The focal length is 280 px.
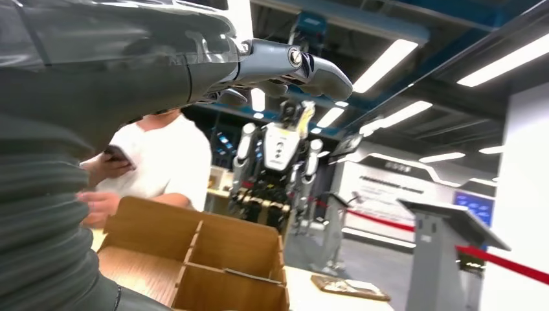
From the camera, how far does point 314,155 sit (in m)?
2.42
